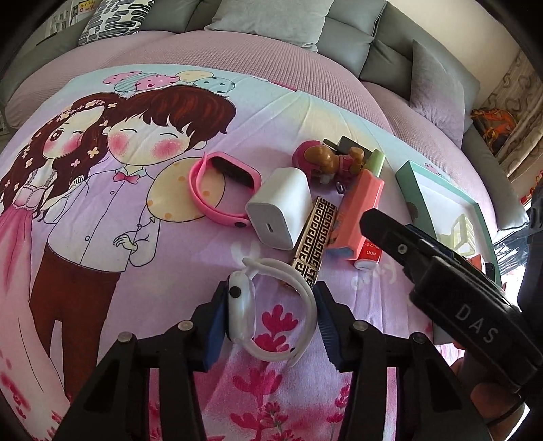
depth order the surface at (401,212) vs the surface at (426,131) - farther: The surface at (426,131)
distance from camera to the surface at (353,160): 16.1 centimeters
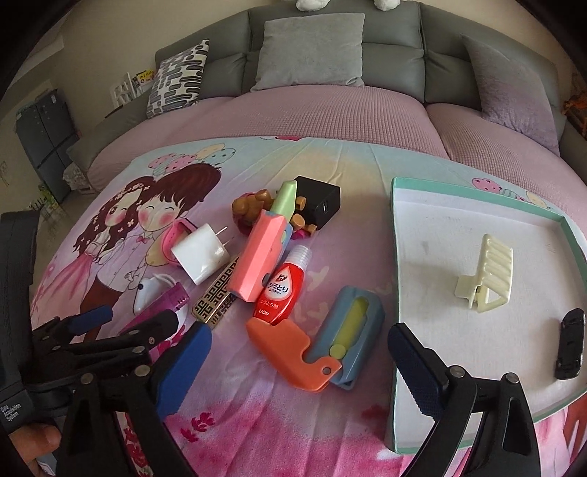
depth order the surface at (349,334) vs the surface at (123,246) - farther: The surface at (123,246)
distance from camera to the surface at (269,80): 60.7 centimeters
